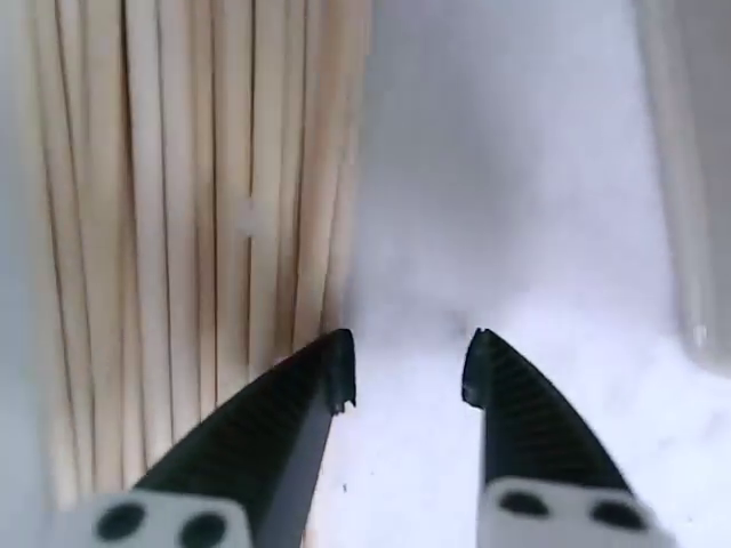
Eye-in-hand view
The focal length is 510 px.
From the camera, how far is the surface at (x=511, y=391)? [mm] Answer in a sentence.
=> The estimated depth of the surface at (x=511, y=391) from the camera is 106 mm.
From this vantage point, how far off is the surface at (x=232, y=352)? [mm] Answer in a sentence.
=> Along the camera's viewing axis, the surface at (x=232, y=352) is 134 mm out.
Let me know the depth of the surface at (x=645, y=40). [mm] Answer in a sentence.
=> The surface at (x=645, y=40) appears at a camera distance of 118 mm.
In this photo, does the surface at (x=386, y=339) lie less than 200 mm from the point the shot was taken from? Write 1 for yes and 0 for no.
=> 1
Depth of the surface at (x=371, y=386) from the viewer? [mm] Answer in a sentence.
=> The image puts the surface at (x=371, y=386) at a depth of 139 mm.
